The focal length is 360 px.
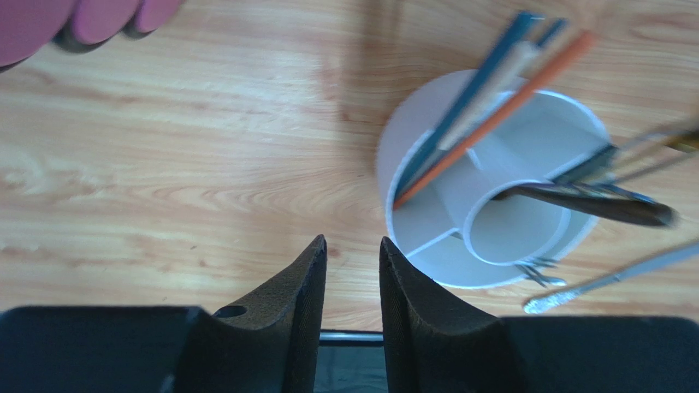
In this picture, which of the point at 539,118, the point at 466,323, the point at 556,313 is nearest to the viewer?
the point at 466,323

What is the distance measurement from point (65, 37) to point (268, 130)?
6.12 inches

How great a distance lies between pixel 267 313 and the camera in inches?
2.84

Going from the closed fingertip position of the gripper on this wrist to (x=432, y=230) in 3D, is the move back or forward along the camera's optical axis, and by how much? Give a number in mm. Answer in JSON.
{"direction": "forward", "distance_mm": 94}

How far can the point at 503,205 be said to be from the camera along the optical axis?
24.6 centimetres

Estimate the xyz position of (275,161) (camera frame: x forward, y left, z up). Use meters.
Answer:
(0.311, 0.069, 0.034)

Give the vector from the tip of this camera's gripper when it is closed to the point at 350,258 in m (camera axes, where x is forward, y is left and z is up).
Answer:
(0.221, 0.004, -0.042)

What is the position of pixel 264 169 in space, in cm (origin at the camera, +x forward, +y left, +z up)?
(31.3, 7.9, 2.7)

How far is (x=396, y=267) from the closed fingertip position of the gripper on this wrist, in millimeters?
44

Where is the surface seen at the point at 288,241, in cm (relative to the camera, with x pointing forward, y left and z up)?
(35.4, 6.6, -4.1)

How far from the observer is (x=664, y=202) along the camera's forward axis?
0.361 m

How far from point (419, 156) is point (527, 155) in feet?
0.286

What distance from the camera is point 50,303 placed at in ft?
1.229

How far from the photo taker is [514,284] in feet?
1.333

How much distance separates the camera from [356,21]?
0.850 ft

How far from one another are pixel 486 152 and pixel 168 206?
0.909ft

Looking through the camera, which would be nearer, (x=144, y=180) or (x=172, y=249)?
(x=144, y=180)

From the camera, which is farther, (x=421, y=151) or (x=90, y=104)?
(x=90, y=104)

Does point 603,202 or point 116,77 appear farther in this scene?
point 116,77

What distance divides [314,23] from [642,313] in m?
0.518

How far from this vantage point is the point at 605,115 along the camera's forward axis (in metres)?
0.309

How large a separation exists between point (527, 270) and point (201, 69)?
0.290 meters

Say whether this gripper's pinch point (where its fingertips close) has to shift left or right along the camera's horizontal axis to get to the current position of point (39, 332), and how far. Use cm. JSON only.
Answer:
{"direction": "left", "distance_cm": 2.8}

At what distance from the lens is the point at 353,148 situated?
0.309m

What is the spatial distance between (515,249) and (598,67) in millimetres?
179

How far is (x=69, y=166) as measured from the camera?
299 millimetres

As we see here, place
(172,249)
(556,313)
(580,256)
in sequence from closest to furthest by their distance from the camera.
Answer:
1. (172,249)
2. (580,256)
3. (556,313)
